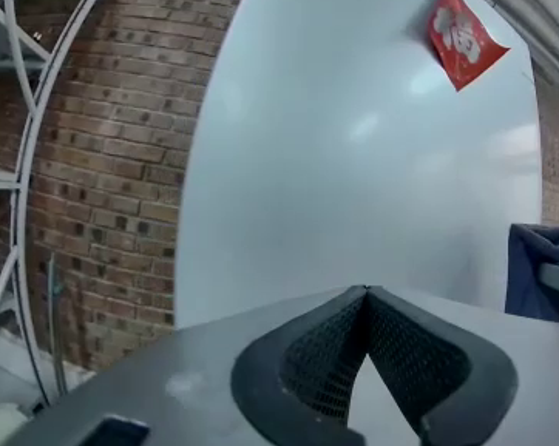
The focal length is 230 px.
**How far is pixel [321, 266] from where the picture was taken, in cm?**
20.5 cm

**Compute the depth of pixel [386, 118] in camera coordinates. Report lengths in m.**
0.193 m

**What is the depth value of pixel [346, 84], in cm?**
18.6 cm

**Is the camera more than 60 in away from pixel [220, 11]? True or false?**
false

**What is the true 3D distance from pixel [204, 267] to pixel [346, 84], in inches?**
7.9 in

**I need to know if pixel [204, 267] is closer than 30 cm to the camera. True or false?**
true

